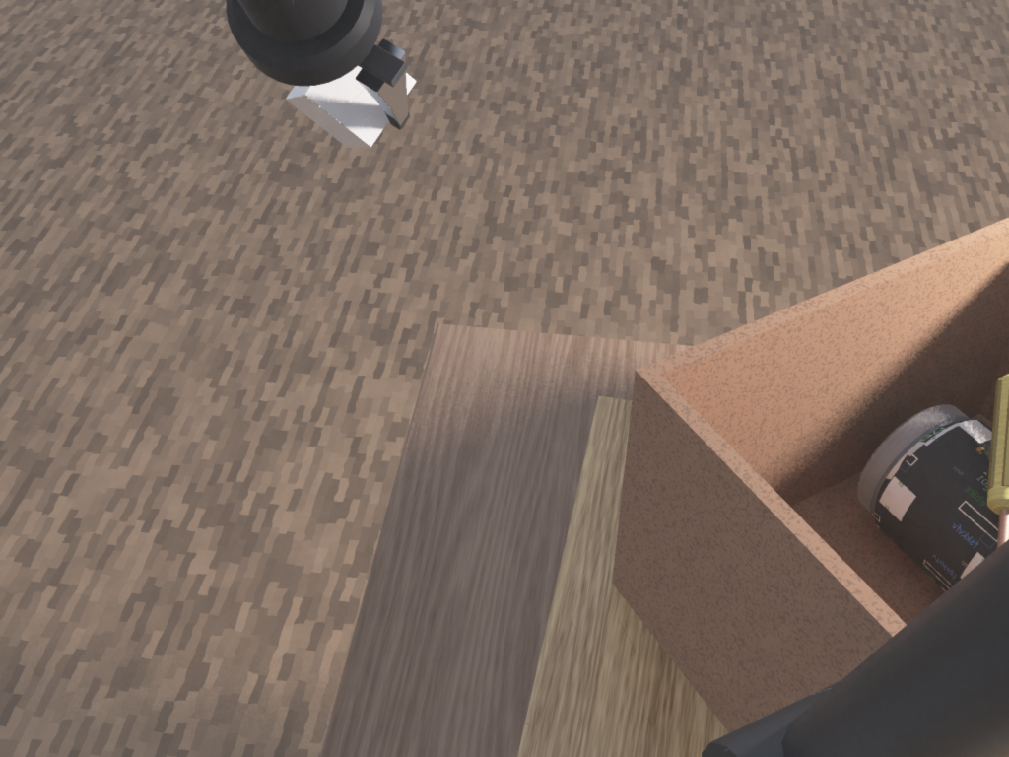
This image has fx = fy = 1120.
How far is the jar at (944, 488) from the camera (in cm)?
62.0
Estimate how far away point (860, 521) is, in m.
0.683
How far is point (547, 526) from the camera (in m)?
0.684
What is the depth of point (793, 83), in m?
2.432
